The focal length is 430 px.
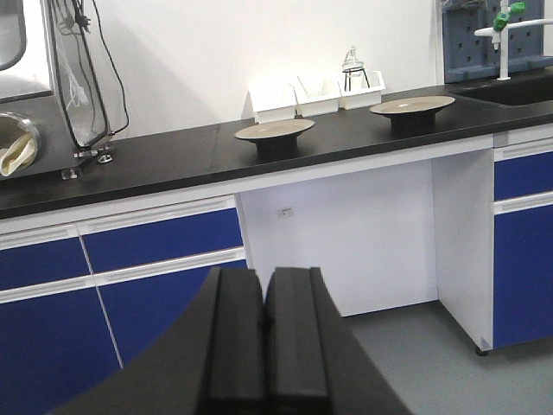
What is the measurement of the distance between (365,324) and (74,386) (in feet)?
3.157

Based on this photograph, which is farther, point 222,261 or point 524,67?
point 524,67

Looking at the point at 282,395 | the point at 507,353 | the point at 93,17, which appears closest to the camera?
the point at 282,395

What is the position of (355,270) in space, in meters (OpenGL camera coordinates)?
(0.326, -0.294, -1.553)

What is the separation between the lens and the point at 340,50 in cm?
167.2

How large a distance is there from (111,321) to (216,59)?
101.7 centimetres

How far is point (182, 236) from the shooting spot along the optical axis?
1.076 m

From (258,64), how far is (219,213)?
0.819m

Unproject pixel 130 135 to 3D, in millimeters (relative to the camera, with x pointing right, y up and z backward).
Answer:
(-539, 215, -1717)

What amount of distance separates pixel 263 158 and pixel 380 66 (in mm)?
882

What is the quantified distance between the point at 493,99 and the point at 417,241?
0.576 metres

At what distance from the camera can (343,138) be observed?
1128 mm

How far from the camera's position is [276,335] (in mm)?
84

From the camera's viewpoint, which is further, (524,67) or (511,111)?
(524,67)

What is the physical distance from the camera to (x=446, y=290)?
4.987ft

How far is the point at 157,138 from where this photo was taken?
1.595m

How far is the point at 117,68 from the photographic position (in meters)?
1.638

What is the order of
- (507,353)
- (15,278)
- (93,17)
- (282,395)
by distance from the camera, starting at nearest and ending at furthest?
(282,395) → (15,278) → (507,353) → (93,17)

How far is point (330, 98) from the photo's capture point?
4.945 ft

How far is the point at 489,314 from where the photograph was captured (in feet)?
4.090

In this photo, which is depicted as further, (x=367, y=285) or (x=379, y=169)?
(x=367, y=285)

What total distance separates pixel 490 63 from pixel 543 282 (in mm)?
884

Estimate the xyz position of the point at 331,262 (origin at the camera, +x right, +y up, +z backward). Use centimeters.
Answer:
(23.6, -26.4, -153.9)
